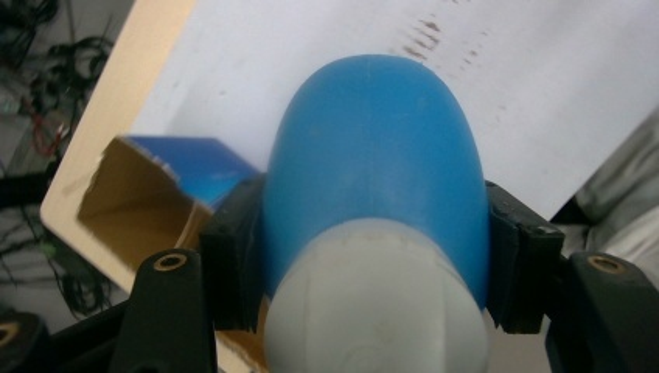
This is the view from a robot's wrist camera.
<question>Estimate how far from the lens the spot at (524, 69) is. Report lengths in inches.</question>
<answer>14 in.</answer>
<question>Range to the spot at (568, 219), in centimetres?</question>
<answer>55 cm.</answer>
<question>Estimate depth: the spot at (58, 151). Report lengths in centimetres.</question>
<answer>129 cm.</answer>
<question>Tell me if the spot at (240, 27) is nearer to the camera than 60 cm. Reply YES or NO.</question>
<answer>YES.</answer>
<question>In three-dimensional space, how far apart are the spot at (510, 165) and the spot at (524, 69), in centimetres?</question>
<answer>11 cm.</answer>
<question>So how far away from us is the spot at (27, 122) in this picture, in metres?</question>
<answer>1.29 m.</answer>
